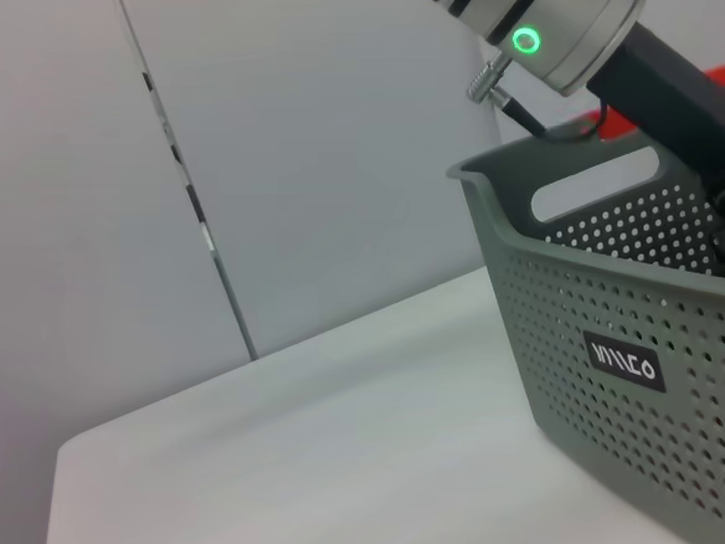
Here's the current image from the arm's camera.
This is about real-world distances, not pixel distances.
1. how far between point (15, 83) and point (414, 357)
48.4cm
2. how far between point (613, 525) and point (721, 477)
10.2cm
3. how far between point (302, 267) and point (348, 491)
39.1cm
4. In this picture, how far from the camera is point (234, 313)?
87.8cm
